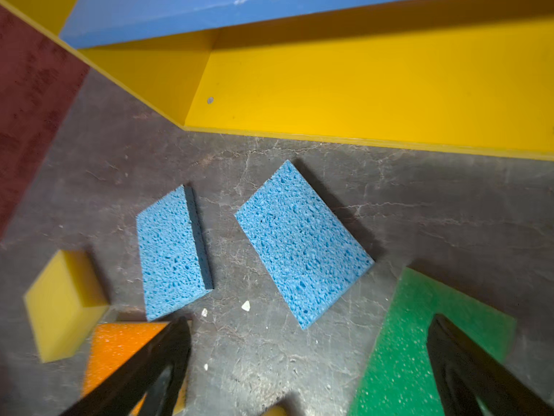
Looking at the yellow sponge located at column 66, row 303, would the blue board located at column 121, row 11 have to come closer to the camera or go farther from it to end up there? -> farther
Imagine someone sliding the blue board located at column 121, row 11 over to the light blue sponge located at column 315, row 259. Right or left, in the image? -> right
The yellow sponge located at column 66, row 303 is where the light blue sponge located at column 315, row 259 has to end up. Which way does it move, left or right? -> left
Quick check: is the light blue sponge located at column 315, row 259 narrow enough for fingers that open to 100mm? True or false? -> true
From where the camera sits, is the blue board located at column 121, row 11 farther or closer than the orange-topped sponge located at column 119, row 339? -> closer
To put the orange-topped sponge located at column 119, row 339 where the light blue sponge located at column 315, row 259 is, should it go right or left in the photo? -> right
